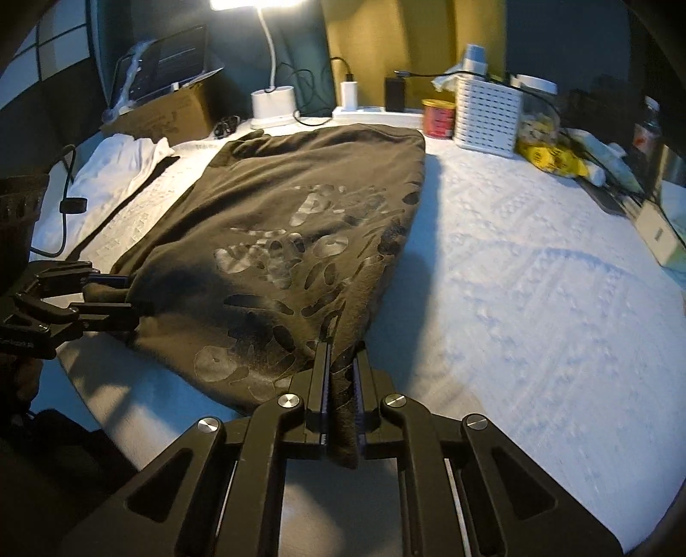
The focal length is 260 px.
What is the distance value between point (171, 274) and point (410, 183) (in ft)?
0.667

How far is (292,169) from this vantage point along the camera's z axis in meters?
0.253

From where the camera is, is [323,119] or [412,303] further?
[323,119]

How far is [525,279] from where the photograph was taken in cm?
16.4

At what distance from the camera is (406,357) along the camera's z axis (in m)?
0.138

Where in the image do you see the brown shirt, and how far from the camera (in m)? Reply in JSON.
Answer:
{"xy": [300, 240], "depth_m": 0.179}

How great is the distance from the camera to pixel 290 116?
1.542 ft

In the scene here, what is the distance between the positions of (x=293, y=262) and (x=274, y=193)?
0.092m

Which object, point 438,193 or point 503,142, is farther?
point 503,142

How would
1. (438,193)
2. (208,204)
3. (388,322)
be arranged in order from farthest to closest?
1. (438,193)
2. (208,204)
3. (388,322)

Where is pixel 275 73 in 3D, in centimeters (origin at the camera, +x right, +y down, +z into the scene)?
(-13.6, -43.5, 42.3)

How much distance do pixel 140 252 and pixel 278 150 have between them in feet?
0.666

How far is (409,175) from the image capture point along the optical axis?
227mm

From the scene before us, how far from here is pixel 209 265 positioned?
0.155 metres

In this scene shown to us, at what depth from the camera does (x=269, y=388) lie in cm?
11.6

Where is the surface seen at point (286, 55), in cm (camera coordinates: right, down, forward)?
(-10.7, -45.4, 38.4)

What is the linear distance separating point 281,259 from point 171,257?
0.080m

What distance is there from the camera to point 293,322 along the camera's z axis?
0.137 meters
